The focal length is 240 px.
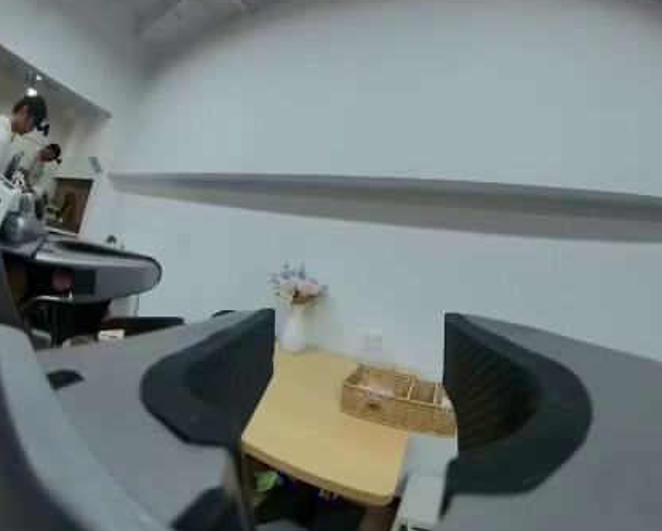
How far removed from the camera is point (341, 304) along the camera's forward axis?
1086mm

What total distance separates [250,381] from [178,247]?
1807mm

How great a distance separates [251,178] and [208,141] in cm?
46.4

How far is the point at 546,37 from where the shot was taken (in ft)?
1.753

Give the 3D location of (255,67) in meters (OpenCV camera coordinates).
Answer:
(-0.548, -1.261, 1.229)

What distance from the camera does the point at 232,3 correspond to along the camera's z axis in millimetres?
1304

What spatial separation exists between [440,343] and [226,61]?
7.521 ft

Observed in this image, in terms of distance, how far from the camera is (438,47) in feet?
2.486

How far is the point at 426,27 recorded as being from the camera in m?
0.779

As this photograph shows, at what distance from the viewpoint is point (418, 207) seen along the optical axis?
967mm

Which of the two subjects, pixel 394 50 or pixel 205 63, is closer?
pixel 394 50

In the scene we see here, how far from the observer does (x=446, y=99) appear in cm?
75.2

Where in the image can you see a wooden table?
(309, 434)

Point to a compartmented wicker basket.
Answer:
(397, 397)

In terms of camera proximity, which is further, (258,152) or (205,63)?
(205,63)

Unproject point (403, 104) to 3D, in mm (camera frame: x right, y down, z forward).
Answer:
(300, -660, 826)

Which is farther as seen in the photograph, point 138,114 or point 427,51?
point 138,114

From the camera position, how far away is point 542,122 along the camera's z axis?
60.0 centimetres

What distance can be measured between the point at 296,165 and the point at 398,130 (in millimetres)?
480
